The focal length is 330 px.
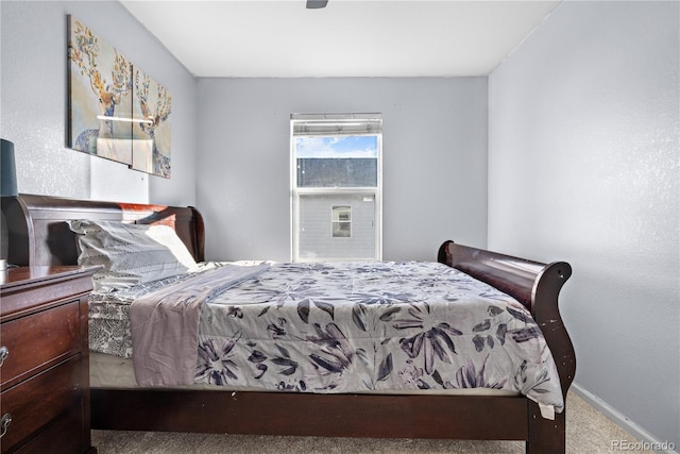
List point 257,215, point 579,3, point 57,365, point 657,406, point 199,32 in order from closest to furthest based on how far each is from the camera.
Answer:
point 57,365 < point 657,406 < point 579,3 < point 199,32 < point 257,215

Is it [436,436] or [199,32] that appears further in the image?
[199,32]

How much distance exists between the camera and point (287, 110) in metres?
3.37

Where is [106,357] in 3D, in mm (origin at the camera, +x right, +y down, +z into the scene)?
(-973, 545, 1368)

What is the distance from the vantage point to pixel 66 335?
3.81 feet

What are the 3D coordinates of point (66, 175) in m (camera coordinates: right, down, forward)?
(-1.50, -0.28, 1.80)

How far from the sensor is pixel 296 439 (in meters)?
1.52

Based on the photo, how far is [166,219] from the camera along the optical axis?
2.57 m

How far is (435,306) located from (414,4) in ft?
6.85

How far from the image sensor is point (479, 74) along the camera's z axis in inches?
131

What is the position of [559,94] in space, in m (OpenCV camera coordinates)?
(1.49, -0.90, 2.23)

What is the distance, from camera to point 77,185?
187 centimetres

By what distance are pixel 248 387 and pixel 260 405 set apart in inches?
3.5

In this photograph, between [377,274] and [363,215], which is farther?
[363,215]

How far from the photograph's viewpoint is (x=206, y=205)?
3369 mm

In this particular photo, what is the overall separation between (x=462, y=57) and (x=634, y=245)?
2154mm

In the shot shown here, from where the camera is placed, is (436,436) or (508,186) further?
(508,186)

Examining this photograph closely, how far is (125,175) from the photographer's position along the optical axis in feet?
7.53

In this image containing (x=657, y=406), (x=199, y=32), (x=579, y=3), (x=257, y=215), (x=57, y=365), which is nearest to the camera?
(x=57, y=365)

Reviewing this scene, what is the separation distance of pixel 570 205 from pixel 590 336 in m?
0.79

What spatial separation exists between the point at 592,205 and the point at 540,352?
114 centimetres

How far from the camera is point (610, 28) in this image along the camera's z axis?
179cm

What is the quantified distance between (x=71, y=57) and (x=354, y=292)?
1.99 meters
